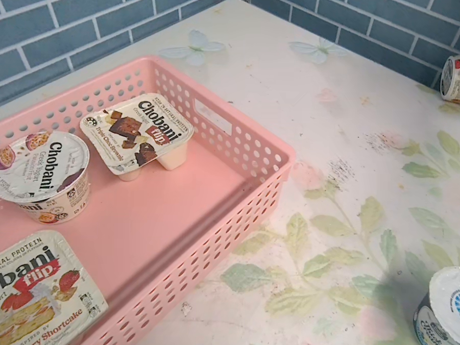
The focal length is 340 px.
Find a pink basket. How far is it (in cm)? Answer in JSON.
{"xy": [156, 228], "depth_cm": 38.1}
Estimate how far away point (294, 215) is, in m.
0.412
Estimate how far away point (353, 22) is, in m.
0.691
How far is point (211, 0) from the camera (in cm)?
74.9
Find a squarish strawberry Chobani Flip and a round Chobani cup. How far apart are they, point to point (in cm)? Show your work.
Squarish strawberry Chobani Flip: at (3, 316), depth ~ 27.4 cm
Round Chobani cup: at (37, 171), depth ~ 34.8 cm
Offset in the image plane ~ 11.1 cm
Depth offset = 34.8 - 27.4 = 7.4 cm
Total distance = sqrt(offset in the image plane**2 + depth offset**2) = sqrt(11.1**2 + 7.4**2) = 13.3 cm
